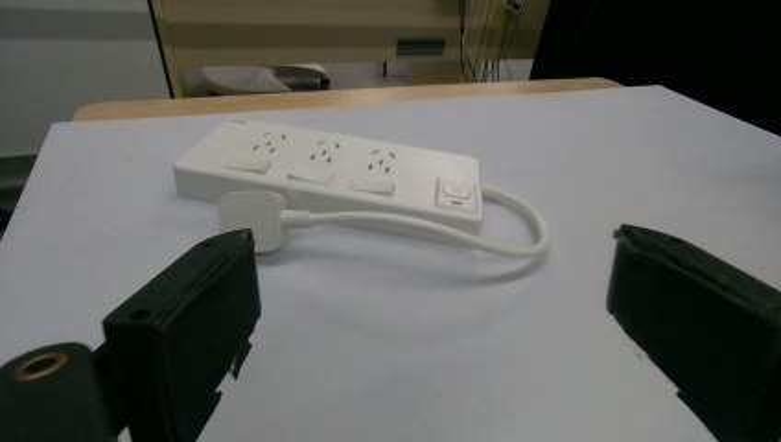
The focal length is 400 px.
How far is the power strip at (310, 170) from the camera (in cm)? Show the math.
True span ≈ 21.4 cm
Endpoints: (184, 155), (482, 191)
Span in the image = √((482 − 184)² + (191 − 155)²) = 300 px
Depth = focal length × true span ÷ span in the image = 400 × 21.4 ÷ 300 = 28.5 cm
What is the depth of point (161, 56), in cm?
119.1
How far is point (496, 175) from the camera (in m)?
0.357
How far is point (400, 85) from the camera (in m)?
2.266
